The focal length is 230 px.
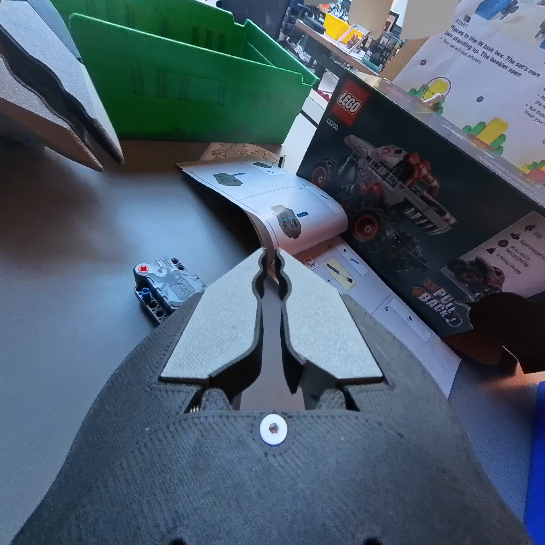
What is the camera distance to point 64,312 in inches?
6.02

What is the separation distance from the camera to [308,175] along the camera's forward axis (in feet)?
0.966

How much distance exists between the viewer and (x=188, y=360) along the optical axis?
0.068 metres

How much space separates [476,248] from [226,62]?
313 millimetres

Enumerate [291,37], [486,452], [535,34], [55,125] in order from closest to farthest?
[55,125] < [486,452] < [535,34] < [291,37]

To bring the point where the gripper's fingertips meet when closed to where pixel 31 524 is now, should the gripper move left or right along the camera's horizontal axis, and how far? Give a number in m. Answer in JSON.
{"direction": "left", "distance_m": 0.042}

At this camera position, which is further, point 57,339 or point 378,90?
point 378,90

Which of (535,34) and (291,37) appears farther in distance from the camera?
(291,37)

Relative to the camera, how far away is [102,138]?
15.4 centimetres

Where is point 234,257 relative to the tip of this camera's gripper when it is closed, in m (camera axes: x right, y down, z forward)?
(-0.037, 0.000, 0.073)

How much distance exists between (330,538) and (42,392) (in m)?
0.167

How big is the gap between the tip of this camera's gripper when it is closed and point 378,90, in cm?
18.9

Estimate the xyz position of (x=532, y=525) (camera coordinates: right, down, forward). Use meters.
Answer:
(0.191, 0.186, 0.168)

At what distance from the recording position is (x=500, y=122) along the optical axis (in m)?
0.269

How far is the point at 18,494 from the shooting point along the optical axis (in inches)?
4.17

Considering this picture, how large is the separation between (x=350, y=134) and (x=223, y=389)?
0.869 ft

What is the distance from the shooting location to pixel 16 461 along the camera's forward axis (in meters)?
0.111

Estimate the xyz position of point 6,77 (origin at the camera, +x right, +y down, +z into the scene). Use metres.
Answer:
(-0.149, -0.109, 0.128)

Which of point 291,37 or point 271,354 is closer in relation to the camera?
point 271,354

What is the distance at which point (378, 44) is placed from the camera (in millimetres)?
1574

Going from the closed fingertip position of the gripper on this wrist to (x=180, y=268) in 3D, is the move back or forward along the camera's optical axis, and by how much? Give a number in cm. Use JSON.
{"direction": "forward", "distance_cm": 3.3}

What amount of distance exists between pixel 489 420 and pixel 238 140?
1.466 feet

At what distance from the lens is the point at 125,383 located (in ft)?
0.205

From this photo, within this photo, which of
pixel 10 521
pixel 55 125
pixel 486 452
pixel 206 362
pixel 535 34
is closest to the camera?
pixel 206 362

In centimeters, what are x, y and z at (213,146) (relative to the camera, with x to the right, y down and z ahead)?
(-8.3, -17.9, 32.5)

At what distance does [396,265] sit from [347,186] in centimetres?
10.6

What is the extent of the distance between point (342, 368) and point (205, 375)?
0.039 meters
